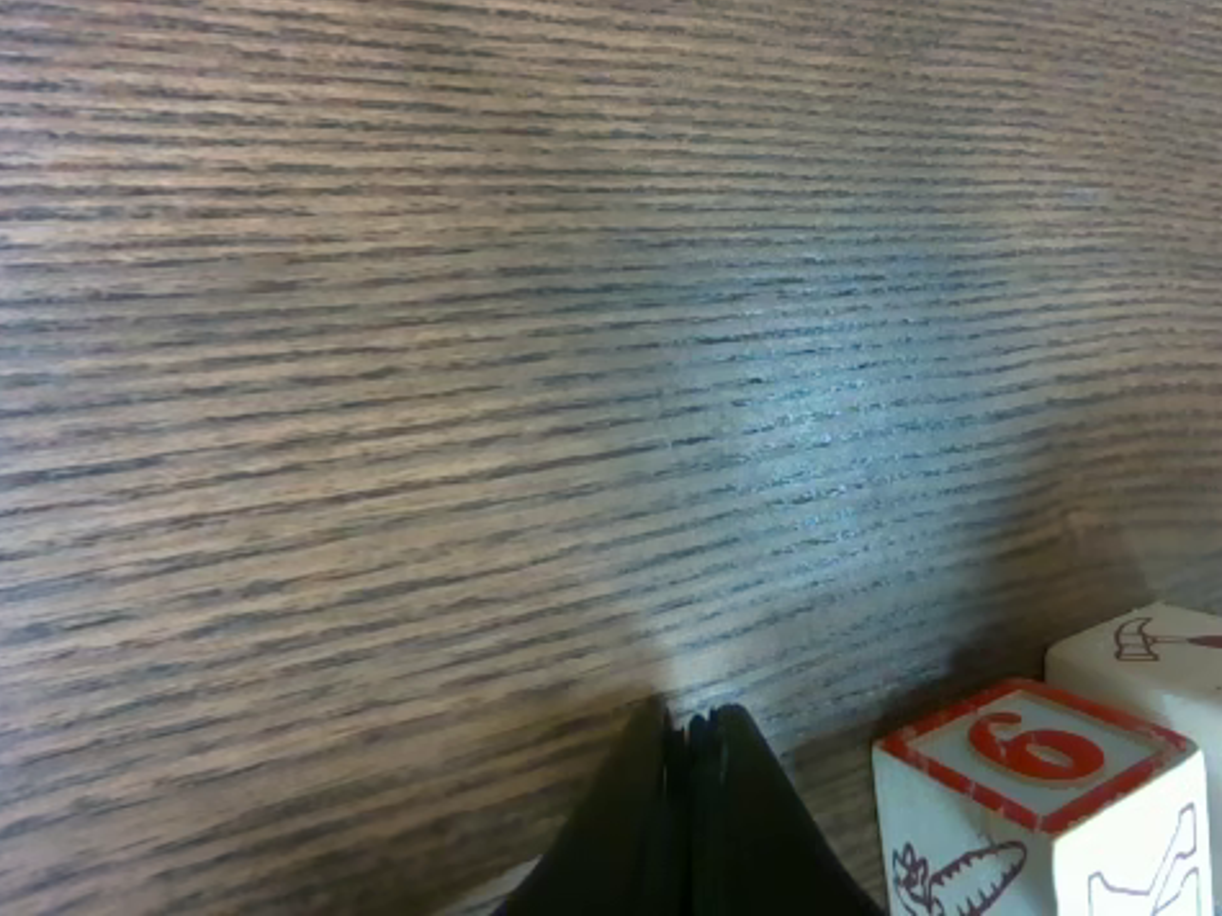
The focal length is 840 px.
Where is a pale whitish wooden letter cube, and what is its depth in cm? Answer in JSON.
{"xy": [1038, 788], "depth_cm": 9.7}
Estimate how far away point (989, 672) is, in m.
0.125
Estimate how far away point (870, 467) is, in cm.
11.3
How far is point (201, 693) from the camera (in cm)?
7.8
